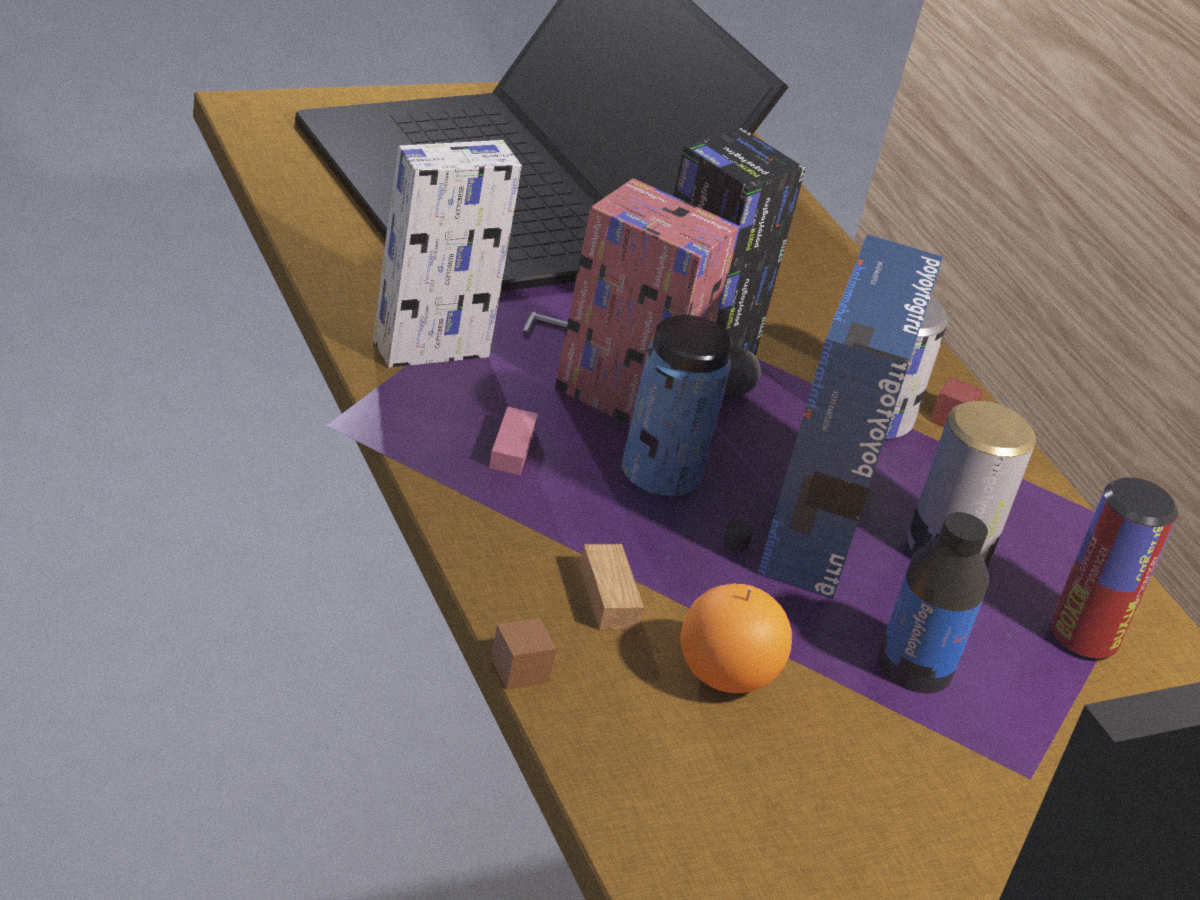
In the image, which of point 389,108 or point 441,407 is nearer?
point 441,407

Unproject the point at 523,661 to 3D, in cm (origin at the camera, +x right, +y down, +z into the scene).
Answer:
(-5.0, 13.9, 132.4)

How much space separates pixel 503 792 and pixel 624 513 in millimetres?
969

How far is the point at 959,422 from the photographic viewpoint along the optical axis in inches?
57.62

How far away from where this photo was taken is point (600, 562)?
1424mm

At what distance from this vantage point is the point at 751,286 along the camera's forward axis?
1.640m

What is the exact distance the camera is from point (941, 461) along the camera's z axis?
1477 millimetres

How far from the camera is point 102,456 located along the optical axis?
9.080 feet

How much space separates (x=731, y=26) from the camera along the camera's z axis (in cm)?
428.2

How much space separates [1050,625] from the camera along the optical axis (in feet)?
4.857

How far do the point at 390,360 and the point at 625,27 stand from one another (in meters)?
0.475

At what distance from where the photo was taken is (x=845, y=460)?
1.402 m

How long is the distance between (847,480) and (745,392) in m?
0.251

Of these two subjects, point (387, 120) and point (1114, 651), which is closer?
point (1114, 651)

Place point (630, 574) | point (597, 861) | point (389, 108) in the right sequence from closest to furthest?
point (597, 861) < point (630, 574) < point (389, 108)

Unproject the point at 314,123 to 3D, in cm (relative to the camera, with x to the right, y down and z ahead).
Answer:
(-26.7, -30.6, 188.0)

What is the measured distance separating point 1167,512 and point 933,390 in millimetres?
355

